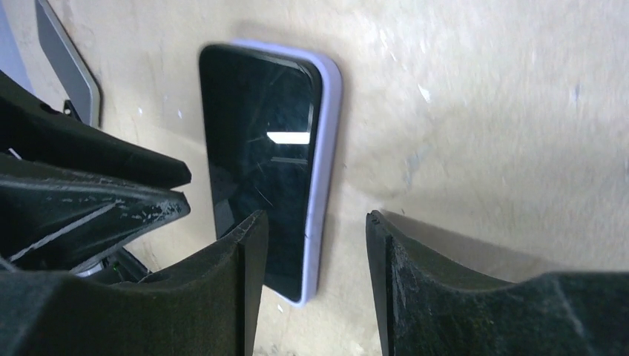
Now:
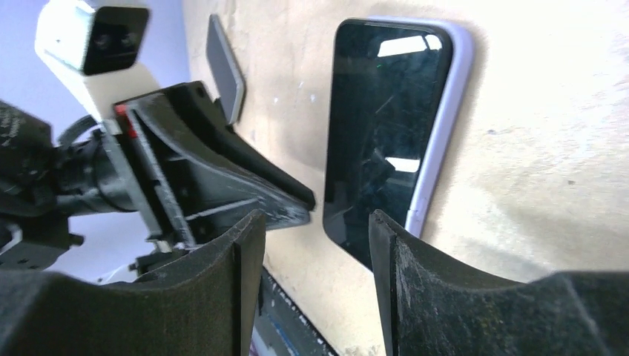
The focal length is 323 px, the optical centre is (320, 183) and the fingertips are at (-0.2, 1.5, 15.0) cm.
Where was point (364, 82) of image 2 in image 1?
[239, 111]
